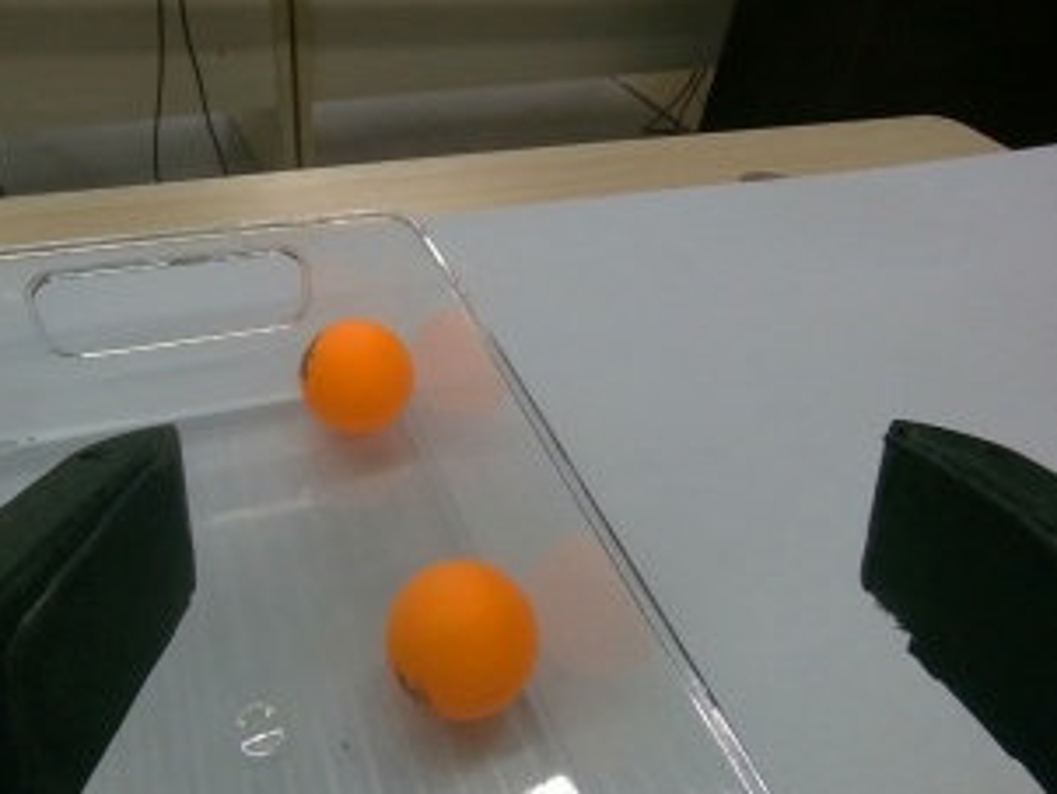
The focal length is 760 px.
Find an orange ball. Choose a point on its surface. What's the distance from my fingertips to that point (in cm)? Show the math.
Where the fingertips would meet: at (516, 459), depth ≈ 11.4 cm
Orange ball: at (463, 627), depth ≈ 18.6 cm
Forward = object depth - fingertip depth = 18.6 - 11.4 = 7.2 cm
Right of the fingertips ≈ -0.7 cm
Down from the fingertips ≈ 4.6 cm
Straight-line distance = sqrt(forward^2 + right^2 + down^2) = sqrt(7.2^2 + (-0.7)^2 + 4.6^2) = 8.6 cm
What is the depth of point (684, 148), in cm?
53.1
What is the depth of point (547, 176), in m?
0.483
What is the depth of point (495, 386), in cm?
20.8
